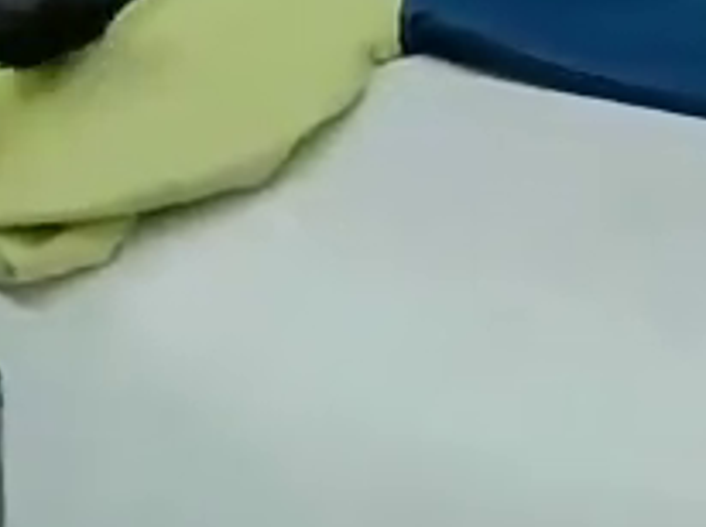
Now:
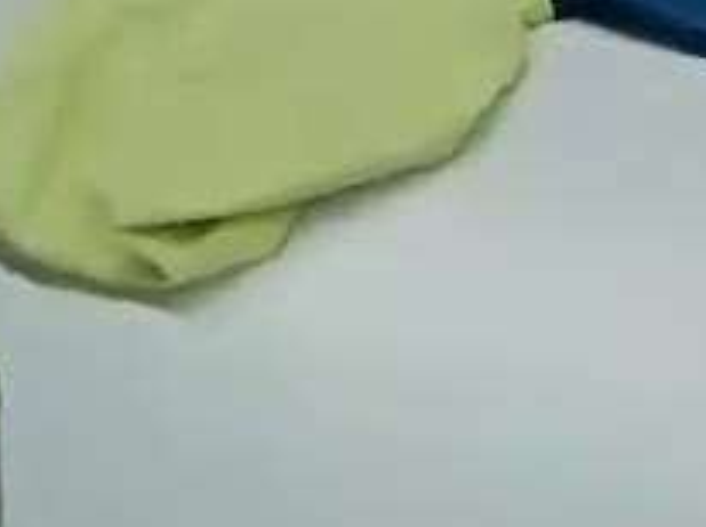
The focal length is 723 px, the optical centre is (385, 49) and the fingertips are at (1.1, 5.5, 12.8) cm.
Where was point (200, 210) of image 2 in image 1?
[51, 214]
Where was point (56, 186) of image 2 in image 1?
out of view
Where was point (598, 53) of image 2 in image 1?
[440, 86]
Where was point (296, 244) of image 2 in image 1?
[130, 254]
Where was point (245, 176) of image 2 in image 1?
[95, 186]
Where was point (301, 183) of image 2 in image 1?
[137, 197]
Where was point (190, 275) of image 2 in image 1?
[36, 273]
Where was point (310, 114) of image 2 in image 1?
[161, 139]
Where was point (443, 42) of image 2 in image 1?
[297, 77]
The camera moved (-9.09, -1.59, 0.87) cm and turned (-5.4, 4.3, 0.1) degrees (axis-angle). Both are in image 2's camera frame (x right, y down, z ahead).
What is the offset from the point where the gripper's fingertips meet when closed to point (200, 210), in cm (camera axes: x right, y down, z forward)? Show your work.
In image 1: (51, 214)
Lens distortion: too large to triangulate
Estimated depth ≈ 25.7 cm
Right of the camera ≈ -6.8 cm
Down from the camera ≈ 6.0 cm
From the fingertips = (right, down, depth) - fingertips = (-6.8, 6.0, 25.7) - (1.1, 5.5, 12.8) = (-7.9, 0.5, 12.9) cm
If I closed now, would that point be between the fingertips? no
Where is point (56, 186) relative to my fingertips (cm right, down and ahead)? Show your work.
In image 1: out of view, so can't triangulate
Estimated depth ≈ 30.1 cm
Right of the camera ≈ -15.0 cm
Down from the camera ≈ 6.2 cm
From the fingertips = (right, down, depth) - fingertips = (-15.0, 6.2, 30.1) - (1.1, 5.5, 12.8) = (-16.1, 0.7, 17.3) cm
If I closed now, would that point be between the fingertips? no
